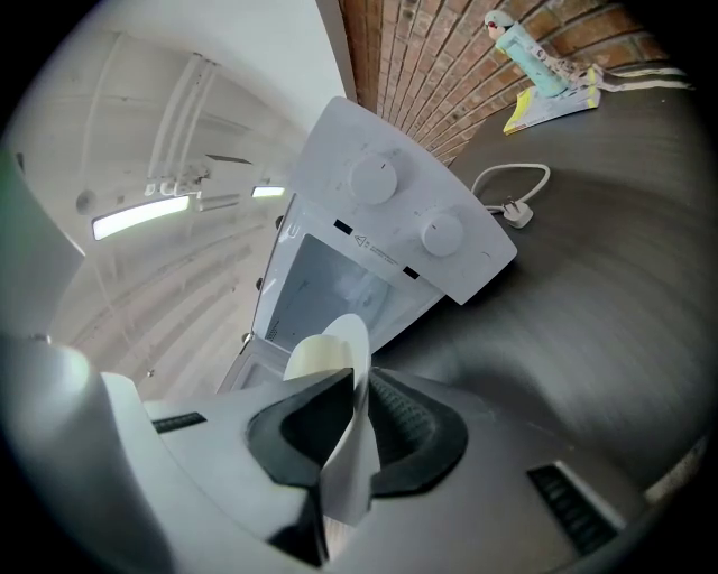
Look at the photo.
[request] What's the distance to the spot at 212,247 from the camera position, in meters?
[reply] 3.014 meters from the camera.
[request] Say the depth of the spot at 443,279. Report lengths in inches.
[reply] The spot at 443,279 sits about 7.2 inches away.
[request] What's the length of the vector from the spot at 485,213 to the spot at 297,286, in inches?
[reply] I'd say 19.3 inches.
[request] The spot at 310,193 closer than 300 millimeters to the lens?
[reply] Yep.
